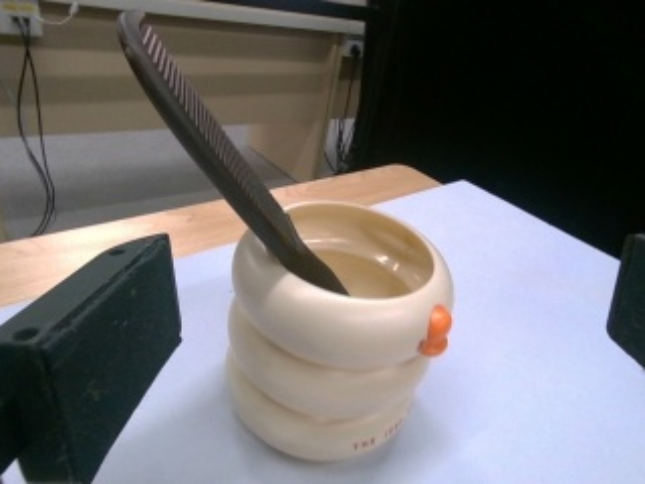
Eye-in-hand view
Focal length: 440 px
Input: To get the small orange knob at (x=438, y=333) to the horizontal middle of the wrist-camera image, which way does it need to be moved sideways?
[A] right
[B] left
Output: B
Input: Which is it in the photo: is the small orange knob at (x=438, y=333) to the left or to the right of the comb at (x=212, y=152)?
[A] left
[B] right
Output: B
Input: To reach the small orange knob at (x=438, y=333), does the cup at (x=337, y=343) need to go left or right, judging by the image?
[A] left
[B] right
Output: B
